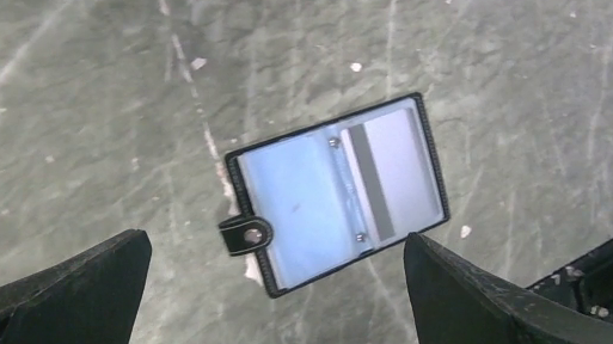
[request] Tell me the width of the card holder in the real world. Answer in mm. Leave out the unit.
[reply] 100
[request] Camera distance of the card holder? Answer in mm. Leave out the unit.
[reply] 327
